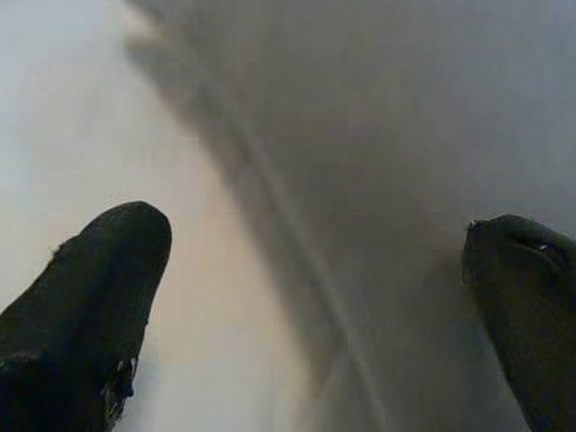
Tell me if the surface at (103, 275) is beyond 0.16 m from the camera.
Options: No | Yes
No
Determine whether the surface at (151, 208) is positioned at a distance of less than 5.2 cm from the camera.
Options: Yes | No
No
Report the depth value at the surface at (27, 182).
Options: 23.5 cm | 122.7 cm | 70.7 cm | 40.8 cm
23.5 cm
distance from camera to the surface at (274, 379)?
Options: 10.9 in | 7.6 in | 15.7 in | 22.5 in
7.6 in
